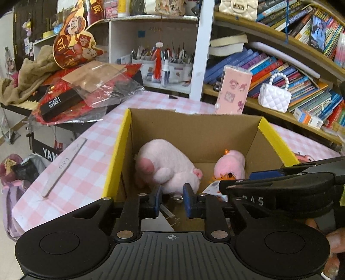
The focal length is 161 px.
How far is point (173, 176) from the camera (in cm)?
22.3
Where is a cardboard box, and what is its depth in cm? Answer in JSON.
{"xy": [194, 127], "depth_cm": 26.1}
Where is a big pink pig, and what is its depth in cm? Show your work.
Position in the image: (166, 167)
Edges: (135, 158), (202, 177)
Size in the image = sqrt((202 - 135)^2 + (177 - 158)^2) = 70 px
Actual size: about 10.4 cm
Depth = focal length * actual size / size in the image = 161 * 10.4 / 70 = 23.9 cm
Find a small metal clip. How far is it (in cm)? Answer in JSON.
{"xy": [177, 197], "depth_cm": 23.2}
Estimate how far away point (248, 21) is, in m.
0.346
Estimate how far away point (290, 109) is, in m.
0.514
